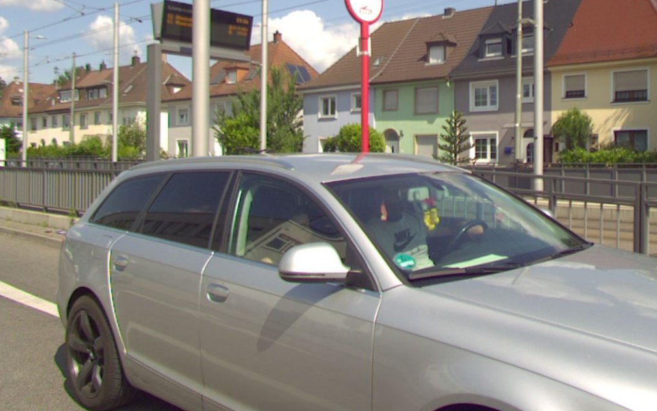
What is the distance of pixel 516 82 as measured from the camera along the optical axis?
34.3 m

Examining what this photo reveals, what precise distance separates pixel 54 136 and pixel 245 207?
248ft

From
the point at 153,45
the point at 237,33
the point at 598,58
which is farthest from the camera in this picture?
the point at 598,58

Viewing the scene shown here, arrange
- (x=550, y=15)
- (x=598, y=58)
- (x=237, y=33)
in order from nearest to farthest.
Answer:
(x=237, y=33) < (x=598, y=58) < (x=550, y=15)

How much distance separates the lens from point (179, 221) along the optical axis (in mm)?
4851

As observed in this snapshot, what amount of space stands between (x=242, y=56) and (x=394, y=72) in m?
30.9

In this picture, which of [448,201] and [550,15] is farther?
[550,15]

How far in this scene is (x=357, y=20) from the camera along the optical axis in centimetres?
673

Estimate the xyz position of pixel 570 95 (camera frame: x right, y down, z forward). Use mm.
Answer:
(13306, -5787, 34114)

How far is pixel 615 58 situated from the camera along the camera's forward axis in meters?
29.9

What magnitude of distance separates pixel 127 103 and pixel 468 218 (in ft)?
209

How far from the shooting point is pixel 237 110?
4532 centimetres

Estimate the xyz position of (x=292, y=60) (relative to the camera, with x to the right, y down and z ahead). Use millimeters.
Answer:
(-3004, -11903, 54648)

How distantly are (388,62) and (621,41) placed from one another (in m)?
15.8

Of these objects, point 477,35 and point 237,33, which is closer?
point 237,33

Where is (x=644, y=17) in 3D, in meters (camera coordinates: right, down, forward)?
(16.35, -9.35, 31.40)

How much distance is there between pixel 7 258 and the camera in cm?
1004

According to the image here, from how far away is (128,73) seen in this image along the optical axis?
2799 inches

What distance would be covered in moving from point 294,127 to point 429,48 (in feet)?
39.2

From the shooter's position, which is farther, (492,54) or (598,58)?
(492,54)

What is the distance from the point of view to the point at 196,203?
13.0 feet

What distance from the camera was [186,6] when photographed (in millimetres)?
10172

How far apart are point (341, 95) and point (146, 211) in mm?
39688
